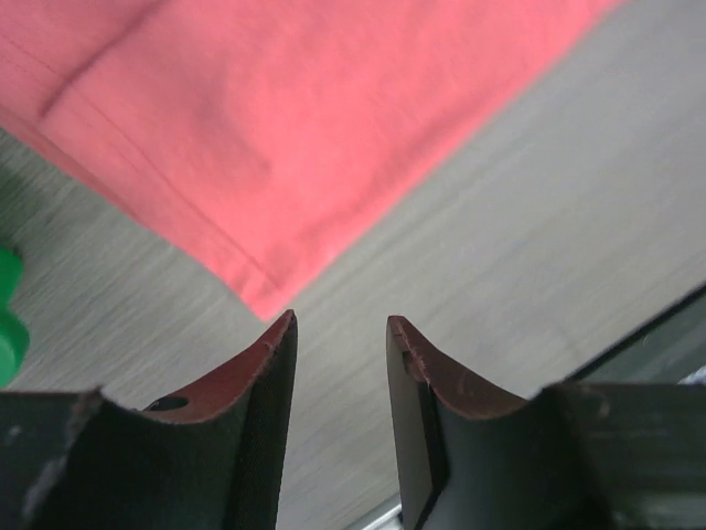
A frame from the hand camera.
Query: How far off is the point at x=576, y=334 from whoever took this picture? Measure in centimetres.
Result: It's roughly 34.2 centimetres from the lens.
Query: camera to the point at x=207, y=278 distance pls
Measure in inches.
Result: Close to 8.8 inches.
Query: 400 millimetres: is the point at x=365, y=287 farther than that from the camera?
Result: No.
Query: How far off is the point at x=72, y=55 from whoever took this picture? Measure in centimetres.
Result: Roughly 15.8 centimetres from the viewpoint.
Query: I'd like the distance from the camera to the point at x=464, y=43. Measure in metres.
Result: It's about 0.193 metres away.
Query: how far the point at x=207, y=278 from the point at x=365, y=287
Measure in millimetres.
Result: Somewhere around 89 millimetres.
